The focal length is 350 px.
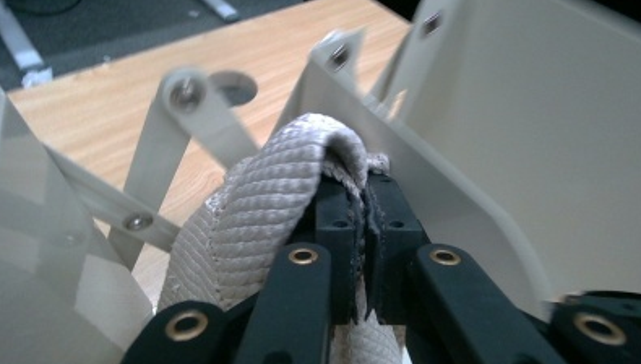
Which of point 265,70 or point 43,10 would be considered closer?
point 265,70

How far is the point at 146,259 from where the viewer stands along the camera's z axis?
0.212 meters

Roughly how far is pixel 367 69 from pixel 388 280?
31.9 centimetres

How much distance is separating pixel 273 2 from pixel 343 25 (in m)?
1.372

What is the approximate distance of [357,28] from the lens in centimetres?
40.6

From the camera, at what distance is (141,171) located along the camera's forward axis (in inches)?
4.37

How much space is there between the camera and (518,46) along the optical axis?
5.54 inches

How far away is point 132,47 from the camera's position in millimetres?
1272

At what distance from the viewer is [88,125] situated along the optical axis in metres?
0.266

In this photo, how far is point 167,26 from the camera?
4.533ft

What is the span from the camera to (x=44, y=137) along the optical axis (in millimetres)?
253

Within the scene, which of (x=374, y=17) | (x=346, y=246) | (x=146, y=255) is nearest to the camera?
(x=346, y=246)

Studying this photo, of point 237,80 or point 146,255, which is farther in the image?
point 237,80

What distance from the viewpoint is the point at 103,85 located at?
0.293 meters

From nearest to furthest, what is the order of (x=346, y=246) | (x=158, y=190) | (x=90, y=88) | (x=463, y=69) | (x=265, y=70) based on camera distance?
(x=346, y=246), (x=158, y=190), (x=463, y=69), (x=90, y=88), (x=265, y=70)

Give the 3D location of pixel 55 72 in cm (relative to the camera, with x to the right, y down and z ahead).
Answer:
(-87.1, -36.1, 113.8)

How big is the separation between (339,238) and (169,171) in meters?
0.060

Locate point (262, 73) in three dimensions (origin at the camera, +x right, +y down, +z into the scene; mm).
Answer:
(-56, -103, 333)

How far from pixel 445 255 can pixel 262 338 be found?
0.129ft

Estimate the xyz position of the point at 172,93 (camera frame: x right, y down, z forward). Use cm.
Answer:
(-3.9, -2.3, 9.1)

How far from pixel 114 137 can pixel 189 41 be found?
0.448 ft

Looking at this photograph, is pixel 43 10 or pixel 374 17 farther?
pixel 43 10

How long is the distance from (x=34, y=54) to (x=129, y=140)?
1.252m
